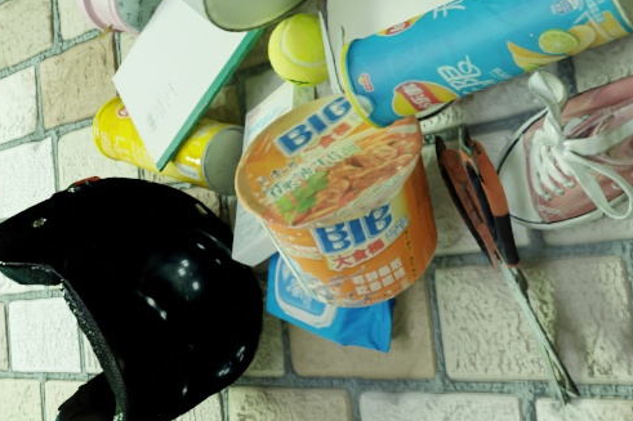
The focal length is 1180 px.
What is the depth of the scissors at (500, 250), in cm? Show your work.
Edges: (452, 132), (573, 401)
Real span across the view ≈ 21.8 cm
Apparent span = √((573 − 452)² + (401 − 132)²) = 295 px
Distance from the camera = focal length × real span / apparent span = 1180 × 21.8 / 295 = 87.2 cm
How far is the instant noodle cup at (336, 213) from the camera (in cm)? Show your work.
Edges: (338, 95), (338, 306)
Real span across the view ≈ 16.7 cm
Apparent span = 306 − 95 = 211 px
Distance from the camera = focal length × real span / apparent span = 1180 × 16.7 / 211 = 93.4 cm
